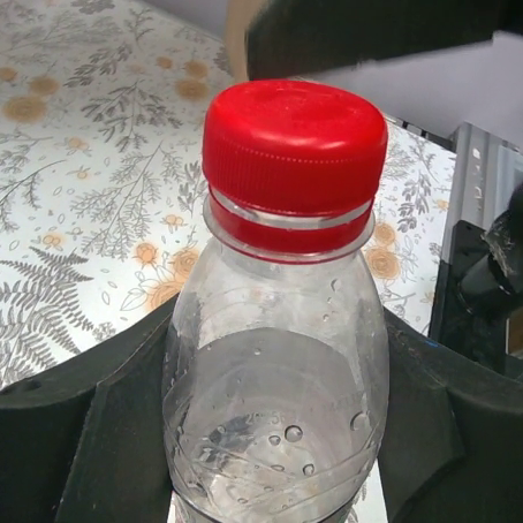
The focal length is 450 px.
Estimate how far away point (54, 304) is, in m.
0.367
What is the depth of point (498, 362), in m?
0.452
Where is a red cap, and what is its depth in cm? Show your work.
Location: (294, 148)
Opposite edges: (204, 137), (384, 159)
Size in pixels = √((384 - 204)² + (159 - 137)²) = 181 px
Actual size ≈ 2.9 cm
Distance from the camera = focal length × actual size / size in pixels = 450 × 2.9 / 181 = 7.2 cm
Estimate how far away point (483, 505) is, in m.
0.061
